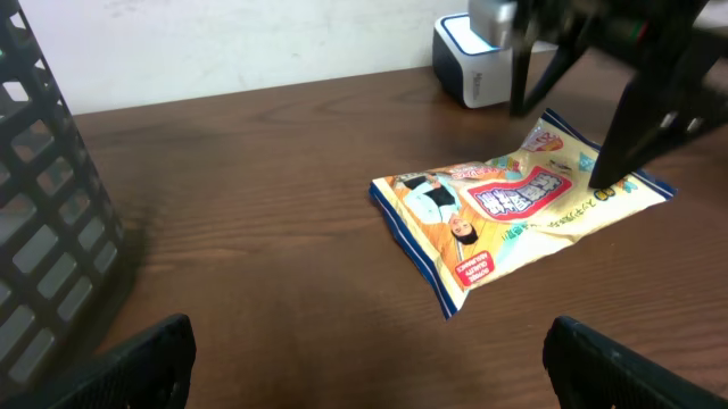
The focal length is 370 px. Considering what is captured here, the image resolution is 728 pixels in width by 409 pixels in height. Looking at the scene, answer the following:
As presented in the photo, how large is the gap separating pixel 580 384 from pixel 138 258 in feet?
1.130

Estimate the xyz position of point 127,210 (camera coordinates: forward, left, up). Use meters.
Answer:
(0.369, 0.240, -0.006)

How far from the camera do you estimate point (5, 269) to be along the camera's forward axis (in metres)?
0.187

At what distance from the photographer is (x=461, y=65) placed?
0.444m

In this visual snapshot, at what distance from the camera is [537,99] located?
1.006 feet

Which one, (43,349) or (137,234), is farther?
(137,234)

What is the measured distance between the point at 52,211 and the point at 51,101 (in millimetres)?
65

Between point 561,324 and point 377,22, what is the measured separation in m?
0.554

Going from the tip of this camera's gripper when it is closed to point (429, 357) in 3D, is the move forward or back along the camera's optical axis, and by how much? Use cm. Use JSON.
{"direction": "forward", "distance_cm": 14.5}

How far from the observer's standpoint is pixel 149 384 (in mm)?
80

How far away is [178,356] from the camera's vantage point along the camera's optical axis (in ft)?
0.292

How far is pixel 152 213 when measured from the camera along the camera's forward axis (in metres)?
0.364

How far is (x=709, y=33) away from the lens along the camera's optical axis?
19.0 cm

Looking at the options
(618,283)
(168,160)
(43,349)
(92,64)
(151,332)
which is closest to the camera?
(151,332)

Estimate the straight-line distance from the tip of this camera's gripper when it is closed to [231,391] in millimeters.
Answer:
180

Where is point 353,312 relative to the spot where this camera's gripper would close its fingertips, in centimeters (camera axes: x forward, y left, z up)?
(17.3, 0.8, -4.5)

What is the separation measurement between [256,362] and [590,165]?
31.7 centimetres

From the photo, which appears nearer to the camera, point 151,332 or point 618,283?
point 151,332

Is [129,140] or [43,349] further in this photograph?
[129,140]

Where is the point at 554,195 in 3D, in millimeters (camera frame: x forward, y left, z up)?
(318, -163, 8)

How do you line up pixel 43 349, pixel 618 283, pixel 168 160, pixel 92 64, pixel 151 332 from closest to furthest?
pixel 151 332
pixel 43 349
pixel 618 283
pixel 168 160
pixel 92 64

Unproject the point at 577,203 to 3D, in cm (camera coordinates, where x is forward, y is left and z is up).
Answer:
(31.3, -18.0, 0.1)

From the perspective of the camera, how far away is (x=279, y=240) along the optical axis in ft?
1.074

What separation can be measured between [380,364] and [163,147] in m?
0.385

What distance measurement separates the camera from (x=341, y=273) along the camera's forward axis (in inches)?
11.66

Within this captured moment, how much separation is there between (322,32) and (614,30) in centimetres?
43.2

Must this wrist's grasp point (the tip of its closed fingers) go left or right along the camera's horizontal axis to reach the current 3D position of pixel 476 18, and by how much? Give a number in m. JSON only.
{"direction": "right", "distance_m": 0.061}
